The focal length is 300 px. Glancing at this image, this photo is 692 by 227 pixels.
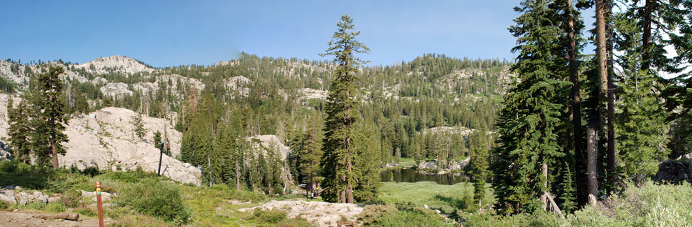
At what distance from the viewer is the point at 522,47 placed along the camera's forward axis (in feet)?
59.9

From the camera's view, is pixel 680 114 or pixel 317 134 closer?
pixel 680 114

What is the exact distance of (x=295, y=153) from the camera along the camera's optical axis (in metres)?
69.6

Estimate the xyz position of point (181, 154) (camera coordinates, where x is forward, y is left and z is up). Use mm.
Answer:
(77875, 42577, -10486)

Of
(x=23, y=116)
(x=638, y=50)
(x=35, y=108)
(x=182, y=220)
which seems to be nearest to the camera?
(x=182, y=220)

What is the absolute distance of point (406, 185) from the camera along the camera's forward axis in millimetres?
66625

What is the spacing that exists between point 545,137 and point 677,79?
780 centimetres

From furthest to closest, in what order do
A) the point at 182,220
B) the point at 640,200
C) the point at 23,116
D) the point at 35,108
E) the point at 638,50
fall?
the point at 23,116 → the point at 35,108 → the point at 638,50 → the point at 182,220 → the point at 640,200

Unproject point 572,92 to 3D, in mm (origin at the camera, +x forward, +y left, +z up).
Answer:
(19094, -14340, 1330)

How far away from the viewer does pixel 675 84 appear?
17.0 m

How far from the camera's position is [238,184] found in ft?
194

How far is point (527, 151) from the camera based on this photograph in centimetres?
1747

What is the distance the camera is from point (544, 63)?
18.0 meters

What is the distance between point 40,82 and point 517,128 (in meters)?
44.5

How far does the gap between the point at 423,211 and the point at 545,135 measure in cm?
855

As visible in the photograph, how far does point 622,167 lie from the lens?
17.5 metres

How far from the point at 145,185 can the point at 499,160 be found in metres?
26.7

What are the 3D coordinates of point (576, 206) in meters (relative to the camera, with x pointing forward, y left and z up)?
(19.84, -15.18, -6.13)

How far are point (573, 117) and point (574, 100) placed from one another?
1.18m

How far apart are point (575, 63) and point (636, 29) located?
3.36 metres

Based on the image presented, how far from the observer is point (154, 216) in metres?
14.9

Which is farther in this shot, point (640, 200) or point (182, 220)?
point (182, 220)

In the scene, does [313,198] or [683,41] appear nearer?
[683,41]
